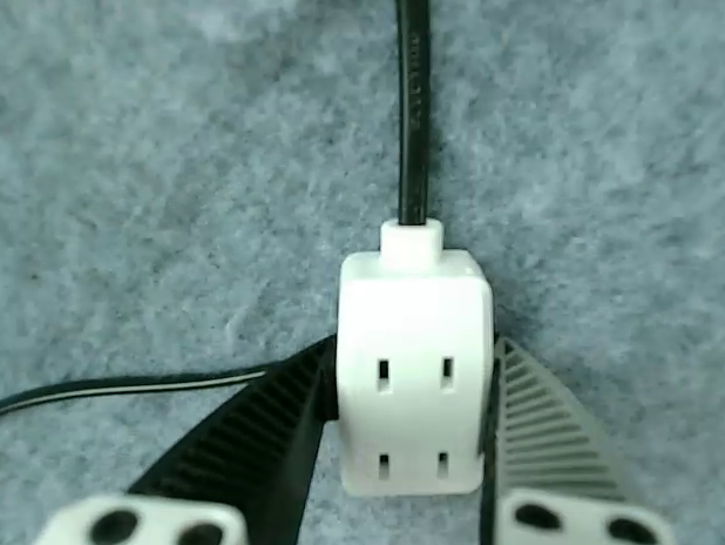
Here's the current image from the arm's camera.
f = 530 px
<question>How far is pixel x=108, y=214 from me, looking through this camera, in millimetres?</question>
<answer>128 mm</answer>
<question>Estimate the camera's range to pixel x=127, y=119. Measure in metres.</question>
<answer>0.120 m</answer>
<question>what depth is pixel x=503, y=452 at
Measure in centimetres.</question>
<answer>8.8 cm</answer>
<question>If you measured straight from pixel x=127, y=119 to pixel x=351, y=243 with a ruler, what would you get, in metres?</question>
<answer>0.059 m</answer>
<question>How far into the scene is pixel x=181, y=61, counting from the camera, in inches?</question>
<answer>4.5 in</answer>
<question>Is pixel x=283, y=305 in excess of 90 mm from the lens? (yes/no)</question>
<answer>Yes</answer>
